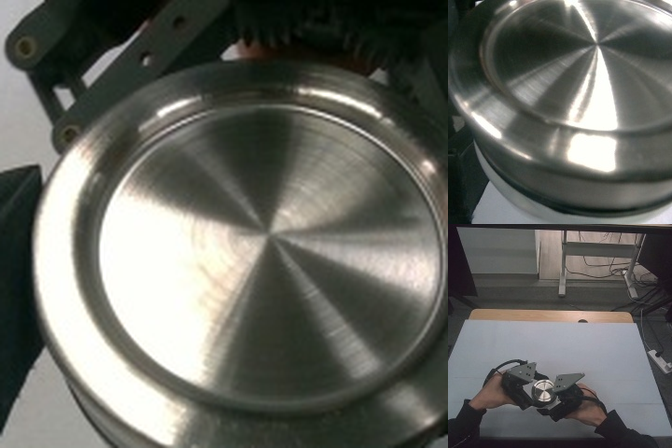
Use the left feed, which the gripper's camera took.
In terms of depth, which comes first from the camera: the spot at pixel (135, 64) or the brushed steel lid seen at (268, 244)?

The brushed steel lid seen at (268, 244).

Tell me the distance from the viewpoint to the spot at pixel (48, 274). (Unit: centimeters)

8.2 cm.

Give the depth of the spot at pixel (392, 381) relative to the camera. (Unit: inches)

2.9 in.

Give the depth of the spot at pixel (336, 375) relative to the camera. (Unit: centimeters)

7.5 cm.

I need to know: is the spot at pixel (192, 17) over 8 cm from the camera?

Yes.

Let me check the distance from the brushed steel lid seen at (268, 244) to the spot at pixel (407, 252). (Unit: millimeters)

20 mm.

